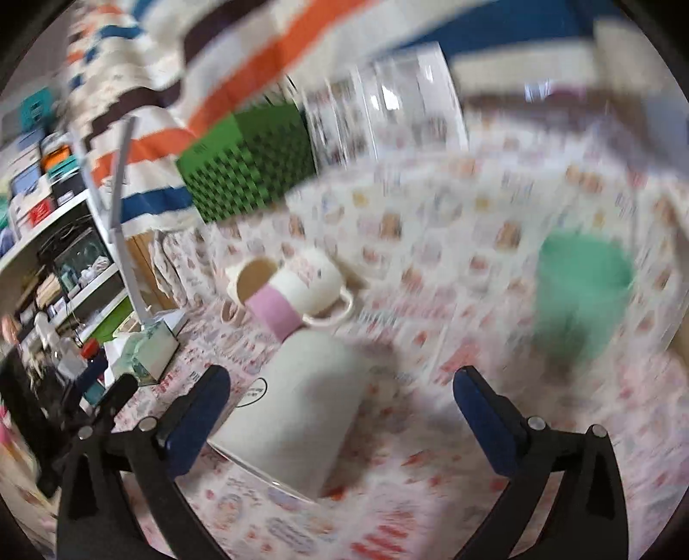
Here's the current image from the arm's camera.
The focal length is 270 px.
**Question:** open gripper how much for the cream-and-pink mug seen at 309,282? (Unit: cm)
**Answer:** About 10.5 centimeters

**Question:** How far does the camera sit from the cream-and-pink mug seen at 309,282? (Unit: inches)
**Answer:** About 11.7 inches

